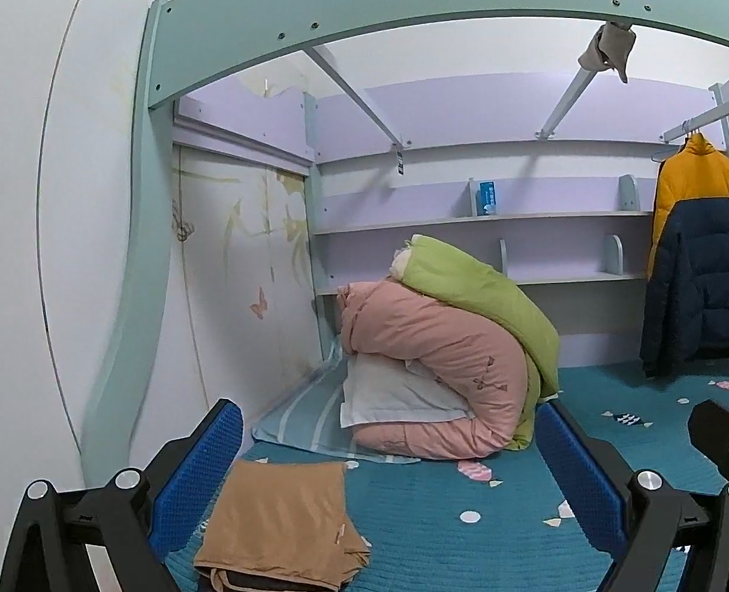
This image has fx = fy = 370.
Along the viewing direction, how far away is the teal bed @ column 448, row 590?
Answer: 17.6 in, roughly.
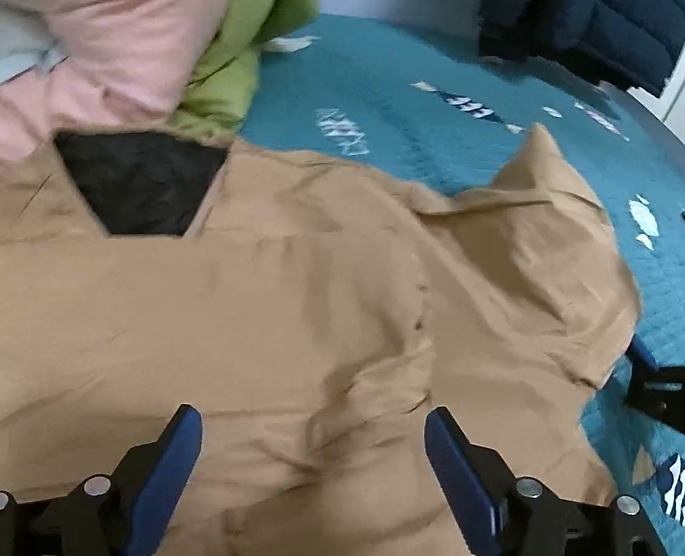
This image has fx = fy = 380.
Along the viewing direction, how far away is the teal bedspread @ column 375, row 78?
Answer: 16.8 in, roughly.
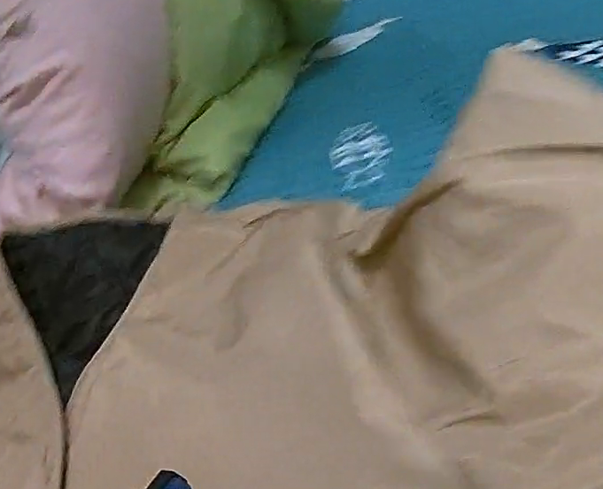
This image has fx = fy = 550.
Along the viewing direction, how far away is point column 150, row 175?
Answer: 17.1 in, roughly.
